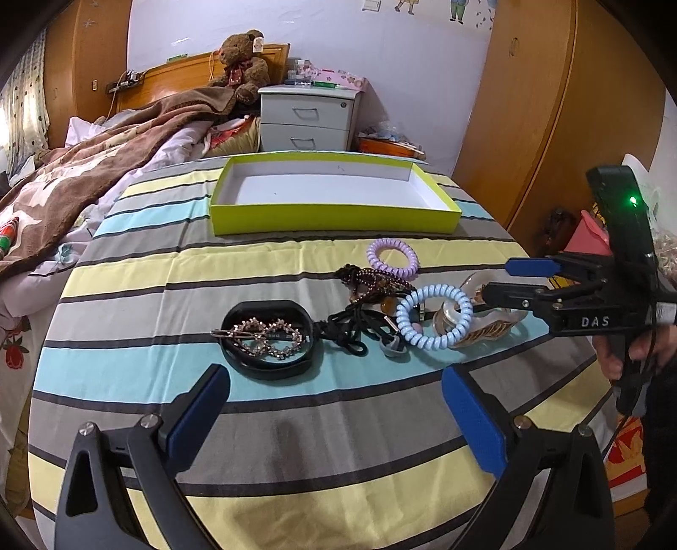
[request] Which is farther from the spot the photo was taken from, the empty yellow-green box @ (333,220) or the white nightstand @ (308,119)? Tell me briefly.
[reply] The white nightstand is the more distant one.
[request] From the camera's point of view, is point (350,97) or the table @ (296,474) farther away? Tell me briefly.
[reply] The more distant is point (350,97).
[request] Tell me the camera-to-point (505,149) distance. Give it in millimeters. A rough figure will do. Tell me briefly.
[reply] That's 706mm.
